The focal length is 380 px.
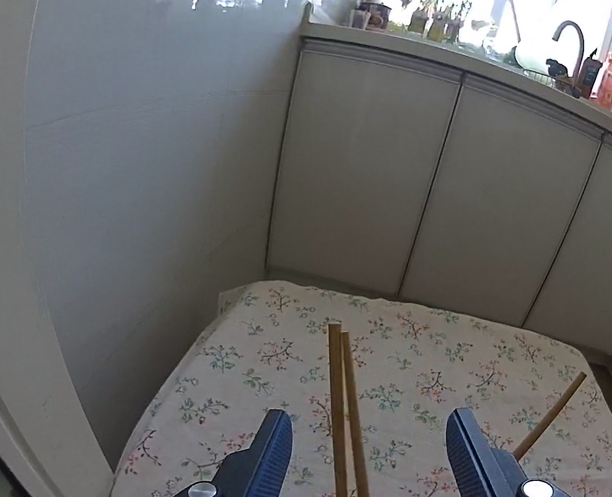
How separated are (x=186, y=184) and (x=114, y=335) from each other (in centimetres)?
25.5

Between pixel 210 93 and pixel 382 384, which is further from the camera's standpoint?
pixel 210 93

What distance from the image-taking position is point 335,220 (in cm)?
105.1

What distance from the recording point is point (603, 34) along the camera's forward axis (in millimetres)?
1097

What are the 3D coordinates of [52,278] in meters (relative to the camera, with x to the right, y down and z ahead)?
(-0.263, 0.016, 0.331)

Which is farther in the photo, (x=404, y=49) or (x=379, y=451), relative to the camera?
(x=404, y=49)

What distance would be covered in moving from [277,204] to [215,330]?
24.70 inches

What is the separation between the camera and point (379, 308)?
1.917ft

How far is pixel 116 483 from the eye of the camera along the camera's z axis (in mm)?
261

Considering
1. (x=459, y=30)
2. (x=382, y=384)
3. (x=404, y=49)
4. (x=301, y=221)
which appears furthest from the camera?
(x=459, y=30)

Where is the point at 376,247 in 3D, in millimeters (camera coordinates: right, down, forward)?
(194, -3, 1048)

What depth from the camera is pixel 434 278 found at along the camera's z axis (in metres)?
1.040

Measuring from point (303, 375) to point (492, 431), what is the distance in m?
0.246

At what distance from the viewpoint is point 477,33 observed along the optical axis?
1243 mm

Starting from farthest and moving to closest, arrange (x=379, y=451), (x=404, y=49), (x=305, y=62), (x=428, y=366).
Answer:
1. (x=305, y=62)
2. (x=404, y=49)
3. (x=428, y=366)
4. (x=379, y=451)

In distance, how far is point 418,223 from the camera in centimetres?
99.1

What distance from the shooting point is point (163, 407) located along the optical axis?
1.149ft

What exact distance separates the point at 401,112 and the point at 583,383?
73.1cm

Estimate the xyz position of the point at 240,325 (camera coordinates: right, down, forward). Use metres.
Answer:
(-0.089, 0.101, 0.503)

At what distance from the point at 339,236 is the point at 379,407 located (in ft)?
2.273

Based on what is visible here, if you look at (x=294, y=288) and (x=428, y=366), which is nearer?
(x=428, y=366)

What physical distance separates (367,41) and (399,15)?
0.659 meters

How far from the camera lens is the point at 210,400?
38.3 cm
